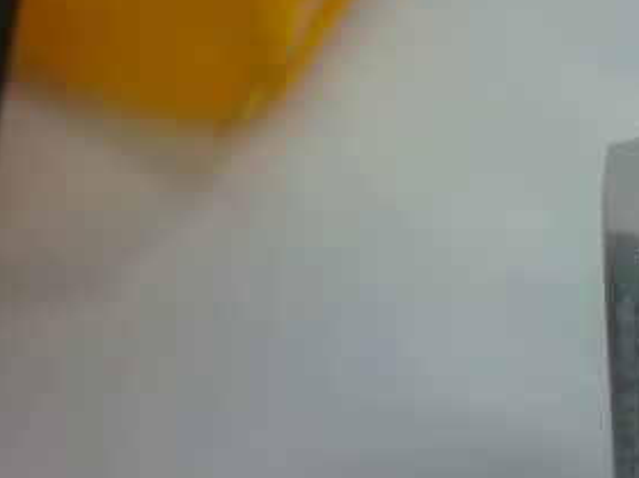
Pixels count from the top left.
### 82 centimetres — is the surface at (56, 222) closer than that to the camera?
Yes

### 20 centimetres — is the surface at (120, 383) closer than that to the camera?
No

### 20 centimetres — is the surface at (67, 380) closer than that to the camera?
No

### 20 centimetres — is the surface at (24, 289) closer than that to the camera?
No

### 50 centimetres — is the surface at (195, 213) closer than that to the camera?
Yes

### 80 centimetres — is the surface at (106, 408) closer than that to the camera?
Yes

